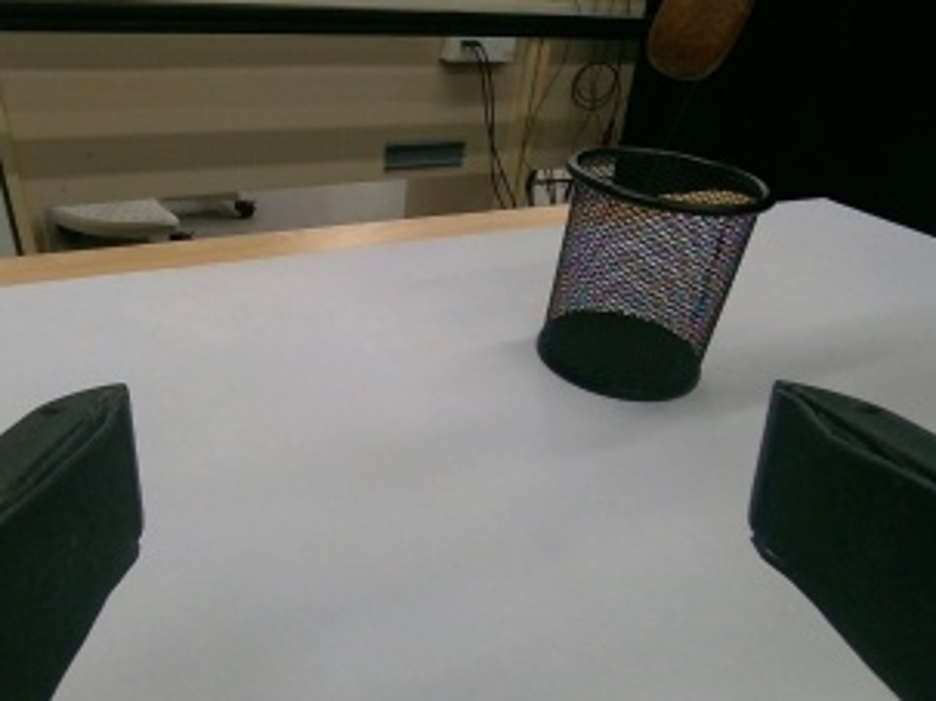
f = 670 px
Teleop here, how wide is the cup at (668, 208) so I can set the jaws in cm? No need to be exact. Answer: ~7 cm
How long would the cup at (668, 208) be if I held it up to a ruler in cm? No need to be exact. Answer: ~13 cm
